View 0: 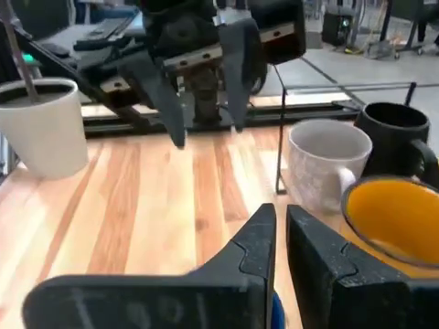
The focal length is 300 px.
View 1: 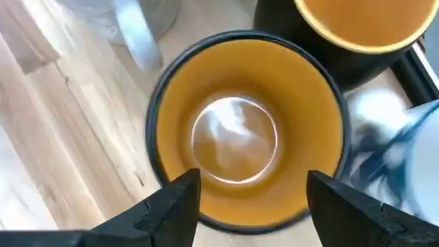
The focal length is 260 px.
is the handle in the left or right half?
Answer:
left
